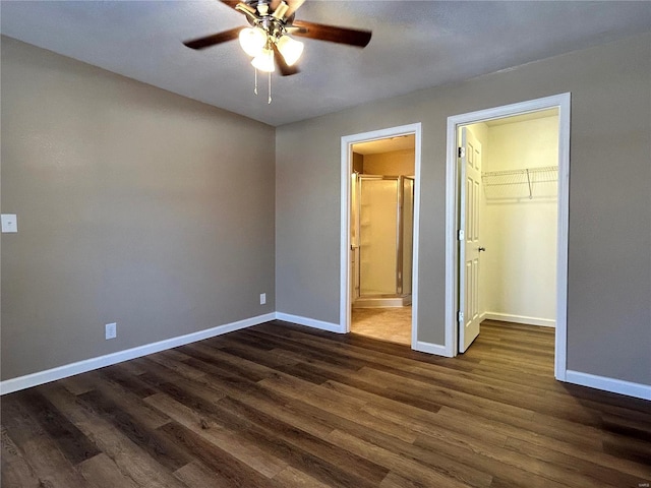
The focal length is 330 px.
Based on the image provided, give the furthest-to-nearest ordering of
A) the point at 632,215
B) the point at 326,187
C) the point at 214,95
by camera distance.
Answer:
1. the point at 326,187
2. the point at 214,95
3. the point at 632,215

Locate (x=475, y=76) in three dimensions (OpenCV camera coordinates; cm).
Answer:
(125, -140, 278)

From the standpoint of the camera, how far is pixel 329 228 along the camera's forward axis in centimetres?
379

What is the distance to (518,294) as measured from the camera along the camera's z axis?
13.7ft

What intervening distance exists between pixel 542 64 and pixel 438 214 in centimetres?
134

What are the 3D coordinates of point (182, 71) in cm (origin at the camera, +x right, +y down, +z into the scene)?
(-117, -141, 272)

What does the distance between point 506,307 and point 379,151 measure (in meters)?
3.24

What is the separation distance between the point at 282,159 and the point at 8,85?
2489 millimetres

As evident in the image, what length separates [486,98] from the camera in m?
2.76

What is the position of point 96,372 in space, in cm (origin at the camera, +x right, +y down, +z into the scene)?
(-182, 102, 264)

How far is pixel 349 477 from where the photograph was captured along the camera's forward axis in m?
1.52

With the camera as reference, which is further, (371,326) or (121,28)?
(371,326)

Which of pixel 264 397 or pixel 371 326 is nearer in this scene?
pixel 264 397

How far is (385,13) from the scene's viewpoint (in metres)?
1.96

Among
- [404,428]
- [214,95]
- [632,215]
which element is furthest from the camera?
[214,95]

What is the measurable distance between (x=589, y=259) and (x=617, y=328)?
1.64 ft

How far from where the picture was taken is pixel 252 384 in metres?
2.44

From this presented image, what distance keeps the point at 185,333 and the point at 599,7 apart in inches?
157

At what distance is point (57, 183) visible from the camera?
2477 millimetres

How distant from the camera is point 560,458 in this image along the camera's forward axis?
1.64 metres

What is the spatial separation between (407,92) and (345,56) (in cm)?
91

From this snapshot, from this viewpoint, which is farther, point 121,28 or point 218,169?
point 218,169

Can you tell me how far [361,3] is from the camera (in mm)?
1886
